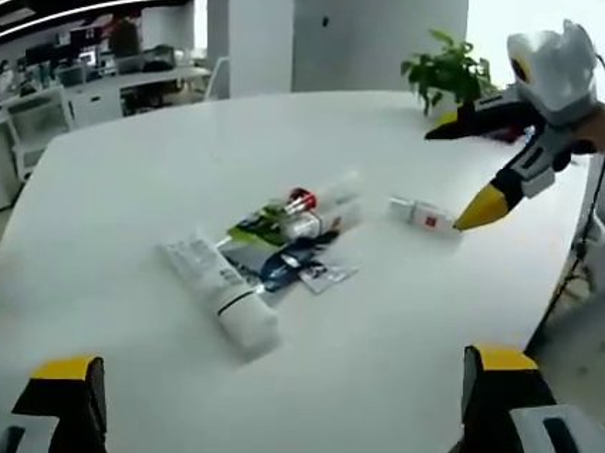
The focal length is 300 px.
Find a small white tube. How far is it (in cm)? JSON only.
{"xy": [249, 320], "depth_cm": 23.8}
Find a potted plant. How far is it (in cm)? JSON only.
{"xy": [450, 73], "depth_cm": 85.3}
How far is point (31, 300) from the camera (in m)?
0.254
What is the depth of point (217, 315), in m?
0.246
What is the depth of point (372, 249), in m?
0.361
